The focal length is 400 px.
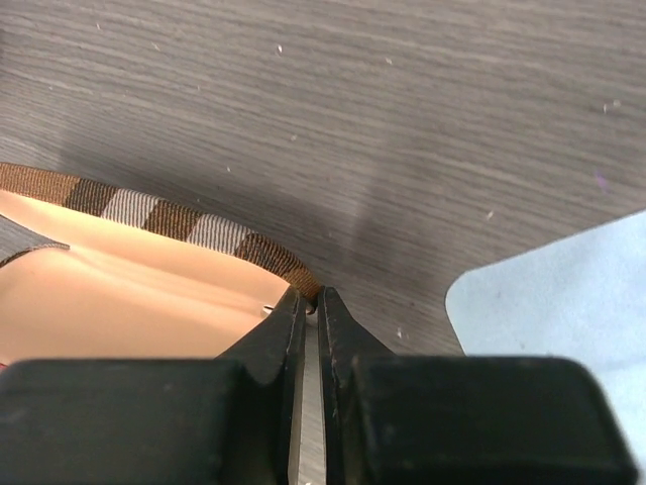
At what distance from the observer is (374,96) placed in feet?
0.480

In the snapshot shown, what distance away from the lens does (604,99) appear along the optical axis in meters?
0.123

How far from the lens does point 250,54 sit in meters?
0.161

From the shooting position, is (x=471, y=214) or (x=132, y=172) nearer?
(x=471, y=214)

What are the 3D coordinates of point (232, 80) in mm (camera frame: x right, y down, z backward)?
(-36, -70, -165)

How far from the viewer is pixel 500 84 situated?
13.2 cm

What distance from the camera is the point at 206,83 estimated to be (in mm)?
170

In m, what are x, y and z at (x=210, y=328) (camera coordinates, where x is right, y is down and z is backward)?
(-0.048, 0.036, -0.176)

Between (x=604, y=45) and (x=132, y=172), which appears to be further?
(x=132, y=172)

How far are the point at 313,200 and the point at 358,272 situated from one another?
0.034 meters

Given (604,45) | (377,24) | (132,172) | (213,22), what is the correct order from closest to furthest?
1. (604,45)
2. (377,24)
3. (213,22)
4. (132,172)

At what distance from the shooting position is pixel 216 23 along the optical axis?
16.4 cm

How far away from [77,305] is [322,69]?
151 millimetres

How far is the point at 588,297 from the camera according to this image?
0.431 ft

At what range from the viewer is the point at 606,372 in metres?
0.132

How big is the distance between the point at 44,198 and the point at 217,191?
6.4cm

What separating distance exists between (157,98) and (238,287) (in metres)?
0.093
